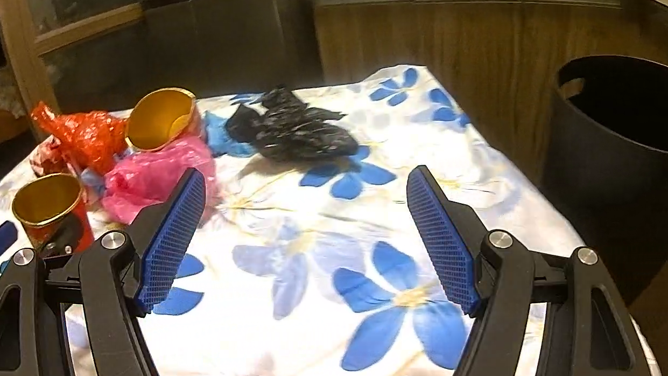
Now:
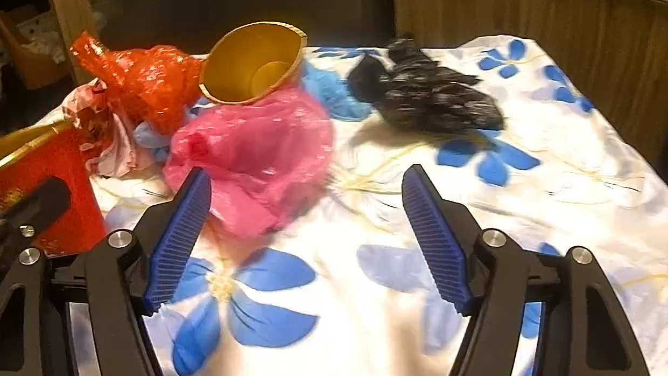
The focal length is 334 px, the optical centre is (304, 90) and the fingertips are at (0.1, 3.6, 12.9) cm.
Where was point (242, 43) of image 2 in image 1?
[154, 106]
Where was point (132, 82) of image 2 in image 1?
[76, 140]
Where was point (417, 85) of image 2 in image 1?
[280, 126]
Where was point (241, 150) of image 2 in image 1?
[152, 183]
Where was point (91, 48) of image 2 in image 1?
[46, 115]
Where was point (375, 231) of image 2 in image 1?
[245, 235]
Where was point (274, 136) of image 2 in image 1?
[172, 172]
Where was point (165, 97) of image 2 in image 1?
[98, 149]
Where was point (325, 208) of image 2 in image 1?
[214, 222]
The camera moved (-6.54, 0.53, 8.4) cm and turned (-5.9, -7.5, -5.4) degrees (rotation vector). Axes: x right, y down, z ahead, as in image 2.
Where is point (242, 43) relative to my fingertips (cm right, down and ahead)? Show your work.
In image 1: (154, 106)
Lens distortion: too large to triangulate
Depth ≈ 25.4 cm
Right of the camera = (x - centre x) × depth / focal length = (242 - 304) × 25.4 / 334 = -4.7 cm
Down from the camera = (y - centre y) × depth / focal length = (43 - 90) × 25.4 / 334 = -3.6 cm
Offset = (right, down, depth) - fingertips = (-4.7, -3.6, 25.4) - (0.1, 3.6, 12.9) = (-4.8, -7.2, 12.5) cm
Would closing now pinch that exact spot? no
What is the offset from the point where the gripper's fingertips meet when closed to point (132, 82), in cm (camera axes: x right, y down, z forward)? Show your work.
In image 1: (76, 140)
Lens distortion: too large to triangulate
Depth ≈ 20.4 cm
Right of the camera ≈ -11.6 cm
Down from the camera ≈ -0.5 cm
Offset = (right, down, depth) - fingertips = (-11.6, -0.5, 20.4) - (0.1, 3.6, 12.9) = (-11.7, -4.1, 7.5) cm
Would closing now pinch that exact spot? no
